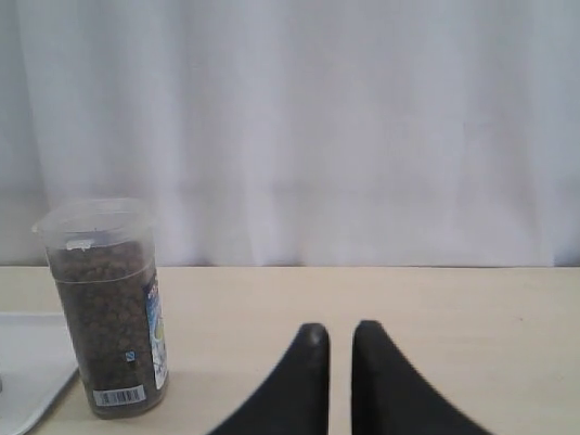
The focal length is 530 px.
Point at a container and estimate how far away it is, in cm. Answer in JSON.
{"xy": [98, 239], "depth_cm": 39.7}
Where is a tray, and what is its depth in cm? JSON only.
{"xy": [33, 347], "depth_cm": 56.3}
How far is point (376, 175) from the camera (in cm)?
67.5
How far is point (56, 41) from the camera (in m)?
0.62
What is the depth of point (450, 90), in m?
0.62
